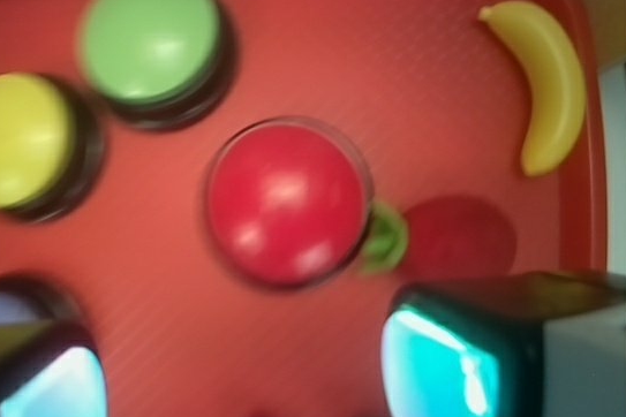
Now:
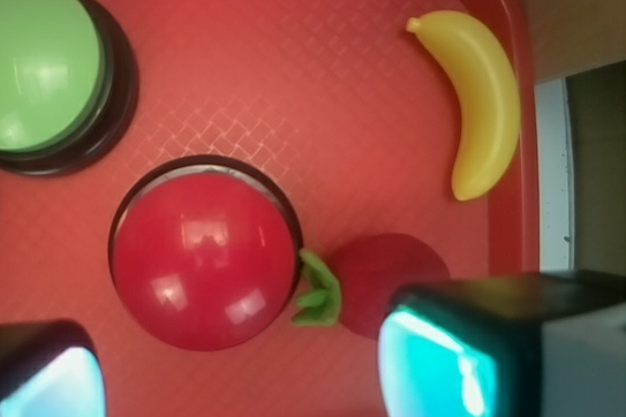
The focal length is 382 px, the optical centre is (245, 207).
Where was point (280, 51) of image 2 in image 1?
[362, 36]
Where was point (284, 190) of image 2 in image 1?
[361, 152]
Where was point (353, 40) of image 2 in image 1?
[428, 29]
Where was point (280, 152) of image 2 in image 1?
[357, 121]
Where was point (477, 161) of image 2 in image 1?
[545, 136]
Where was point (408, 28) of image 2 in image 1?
[480, 16]
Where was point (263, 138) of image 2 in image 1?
[344, 107]
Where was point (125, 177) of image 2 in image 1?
[220, 136]
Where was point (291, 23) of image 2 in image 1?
[372, 13]
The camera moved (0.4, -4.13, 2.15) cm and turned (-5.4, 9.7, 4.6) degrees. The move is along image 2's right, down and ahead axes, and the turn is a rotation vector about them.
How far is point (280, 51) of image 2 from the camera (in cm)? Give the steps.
In image 1: (362, 36)
Lens distortion: small
With the camera's turn undone = (362, 36) rotated by (5.4, -9.7, -4.6) degrees = (283, -9)
Disparity in y = -9 - 51 = -60 px
Pixels from centre = -9 - 207 = -216 px
Depth = (focal length × move down - pixels from centre × move ahead) / disparity = (382 × (-4.13) - (-216) × 2.15) / (-60) = (-1577.66 - (-464.4)) / (-60) = -1113.26 / (-60) = 18.6 cm
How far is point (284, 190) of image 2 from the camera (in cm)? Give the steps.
In image 1: (361, 152)
Lens distortion: small
With the camera's turn undone = (361, 152) rotated by (5.4, -9.7, -4.6) degrees = (289, 111)
Disparity in y = 111 - 190 = -79 px
Pixels from centre = 111 - 207 = -96 px
Depth = (focal length × move down - pixels from centre × move ahead) / disparity = (382 × (-4.13) - (-96) × 2.15) / (-79) = (-1577.66 - (-206.4)) / (-79) = -1371.26 / (-79) = 17.4 cm
